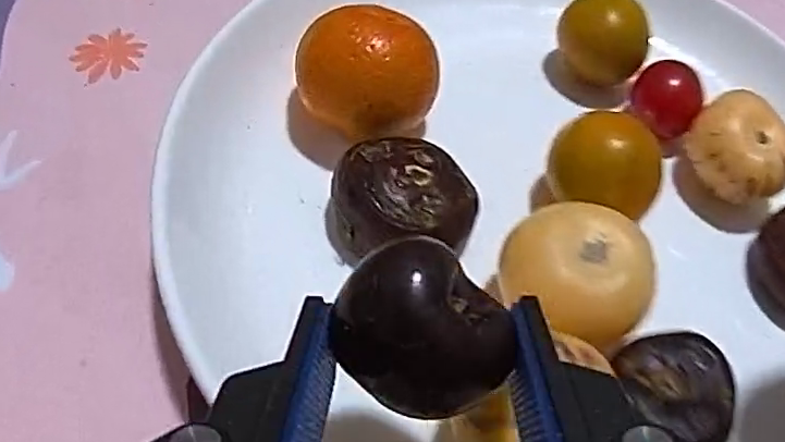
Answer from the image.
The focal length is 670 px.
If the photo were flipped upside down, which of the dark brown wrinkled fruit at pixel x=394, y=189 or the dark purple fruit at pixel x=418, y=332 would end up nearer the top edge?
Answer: The dark purple fruit
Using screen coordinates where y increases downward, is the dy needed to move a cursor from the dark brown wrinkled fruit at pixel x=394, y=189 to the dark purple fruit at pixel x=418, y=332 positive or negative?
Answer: Positive
